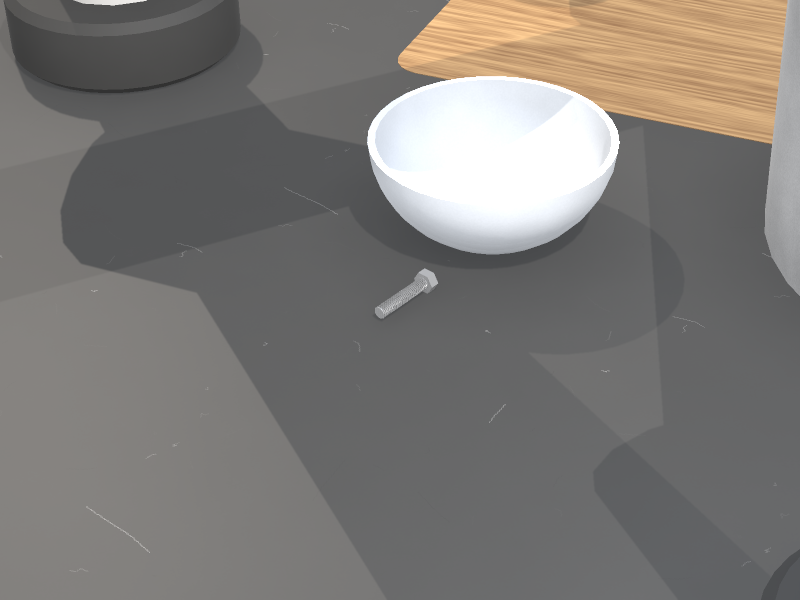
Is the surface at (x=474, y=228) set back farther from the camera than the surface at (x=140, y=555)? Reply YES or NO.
YES.
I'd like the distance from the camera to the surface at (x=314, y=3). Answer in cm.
80.9
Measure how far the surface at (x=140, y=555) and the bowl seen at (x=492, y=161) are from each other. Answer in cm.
24.6
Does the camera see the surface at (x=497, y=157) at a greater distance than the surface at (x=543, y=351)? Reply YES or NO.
YES.
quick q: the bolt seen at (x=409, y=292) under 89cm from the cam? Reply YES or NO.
YES.
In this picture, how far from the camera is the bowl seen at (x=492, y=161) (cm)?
66.8
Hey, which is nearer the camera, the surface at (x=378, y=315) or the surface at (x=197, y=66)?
surface at (x=378, y=315)
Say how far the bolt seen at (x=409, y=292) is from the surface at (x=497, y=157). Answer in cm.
9.5
